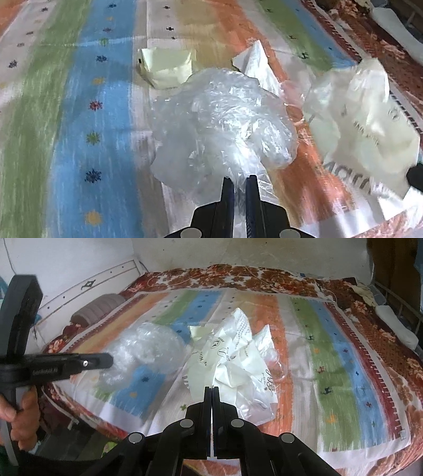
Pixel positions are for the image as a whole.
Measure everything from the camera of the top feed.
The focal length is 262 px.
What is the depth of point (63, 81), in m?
0.366
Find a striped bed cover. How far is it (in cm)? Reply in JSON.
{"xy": [35, 113], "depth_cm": 31.1}
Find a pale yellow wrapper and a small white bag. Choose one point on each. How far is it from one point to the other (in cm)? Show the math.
Pale yellow wrapper: at (164, 66), depth: about 39.5 cm
Small white bag: at (257, 64), depth: about 49.2 cm
Difference in the image plane: about 15.3 cm
Depth difference = 49.2 - 39.5 = 9.7 cm
Straight-line distance = sqrt(difference in the image plane^2 + depth difference^2) = sqrt(15.3^2 + 9.7^2) = 18.1 cm
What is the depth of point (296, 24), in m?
0.767
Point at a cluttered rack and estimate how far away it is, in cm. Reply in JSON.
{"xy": [418, 19], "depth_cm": 96.1}
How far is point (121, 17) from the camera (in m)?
0.533
